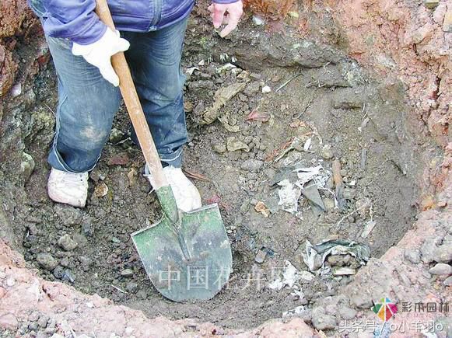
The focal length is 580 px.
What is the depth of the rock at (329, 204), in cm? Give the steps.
Edge pixels: (328, 198), (328, 211)
Real span ≈ 7.0 cm
Span in the image = 211 - 198 = 13 px
Depth = focal length × real span / span in the image = 580 × 7.0 / 13 = 312.3 cm
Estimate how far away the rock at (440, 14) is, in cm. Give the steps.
Edge pixels: (443, 2), (436, 22)
Real span ≈ 10.7 cm
Span in the image = √((443 - 436)² + (22 - 2)²) = 21 px
Depth = focal length × real span / span in the image = 580 × 10.7 / 21 = 295.5 cm
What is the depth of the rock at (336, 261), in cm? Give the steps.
Edge pixels: (326, 261), (344, 261)
Real span ≈ 8.2 cm
Span in the image = 344 - 326 = 18 px
Depth = focal length × real span / span in the image = 580 × 8.2 / 18 = 264.2 cm
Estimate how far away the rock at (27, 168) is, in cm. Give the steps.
Edge pixels: (29, 154), (25, 181)
Real span ≈ 14.0 cm
Span in the image = √((29 - 25)² + (181 - 154)²) = 27 px
Depth = focal length × real span / span in the image = 580 × 14.0 / 27 = 300.7 cm
